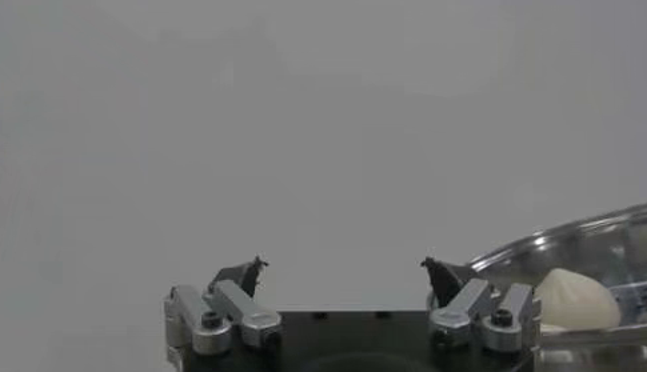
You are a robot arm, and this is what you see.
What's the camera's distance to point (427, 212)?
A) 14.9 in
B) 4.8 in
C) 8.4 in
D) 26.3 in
D
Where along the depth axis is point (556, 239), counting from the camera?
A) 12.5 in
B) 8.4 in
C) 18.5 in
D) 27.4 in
C
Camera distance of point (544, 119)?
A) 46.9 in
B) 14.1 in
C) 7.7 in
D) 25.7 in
D
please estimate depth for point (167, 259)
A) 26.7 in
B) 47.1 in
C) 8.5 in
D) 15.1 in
A
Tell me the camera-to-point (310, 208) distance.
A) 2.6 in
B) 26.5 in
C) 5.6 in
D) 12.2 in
B
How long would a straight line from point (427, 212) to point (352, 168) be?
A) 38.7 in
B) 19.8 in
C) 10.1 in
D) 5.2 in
D
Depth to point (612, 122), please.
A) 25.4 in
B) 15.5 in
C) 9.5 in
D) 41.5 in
A
